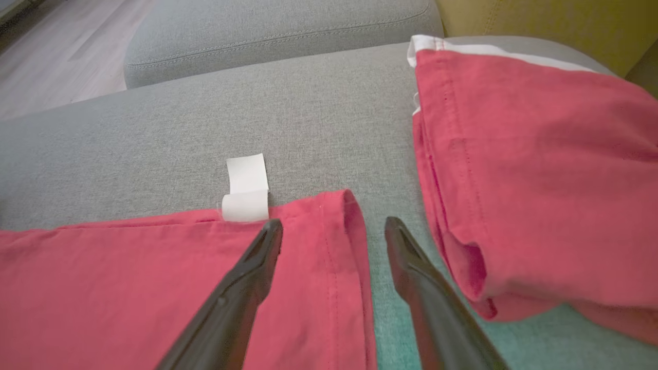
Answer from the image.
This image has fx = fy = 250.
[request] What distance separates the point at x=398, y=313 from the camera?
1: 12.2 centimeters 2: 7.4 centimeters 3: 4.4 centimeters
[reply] 1: 12.2 centimeters
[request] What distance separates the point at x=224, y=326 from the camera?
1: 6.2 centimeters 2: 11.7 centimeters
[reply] 1: 6.2 centimeters
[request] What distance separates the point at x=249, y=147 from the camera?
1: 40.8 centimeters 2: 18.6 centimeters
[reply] 2: 18.6 centimeters
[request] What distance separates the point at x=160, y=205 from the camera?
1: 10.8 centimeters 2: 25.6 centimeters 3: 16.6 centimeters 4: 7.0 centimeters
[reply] 3: 16.6 centimeters
